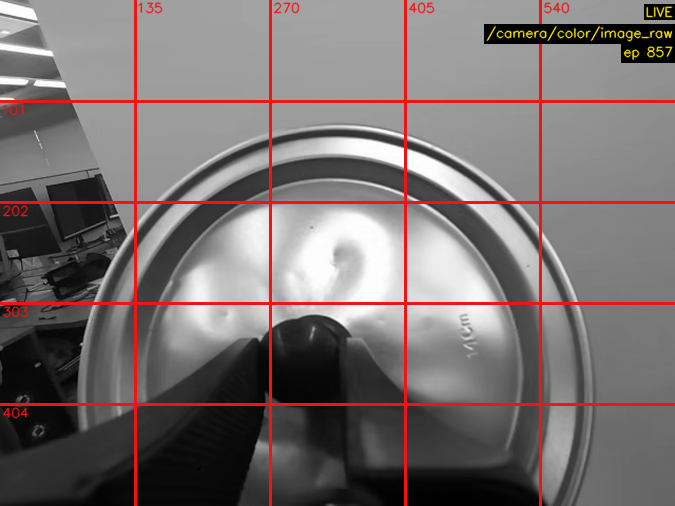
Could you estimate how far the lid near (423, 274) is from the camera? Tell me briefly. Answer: Approximately 13.9cm.
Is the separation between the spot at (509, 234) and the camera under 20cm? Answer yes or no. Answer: Yes
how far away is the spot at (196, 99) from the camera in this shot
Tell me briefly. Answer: Around 45.7cm.
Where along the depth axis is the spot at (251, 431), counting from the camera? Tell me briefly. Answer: About 11.4cm.
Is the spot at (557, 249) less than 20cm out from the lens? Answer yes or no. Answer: No
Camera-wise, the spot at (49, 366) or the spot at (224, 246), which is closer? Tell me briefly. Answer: The spot at (224, 246).
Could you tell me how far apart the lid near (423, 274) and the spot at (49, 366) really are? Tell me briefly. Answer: The distance is about 234.4cm.
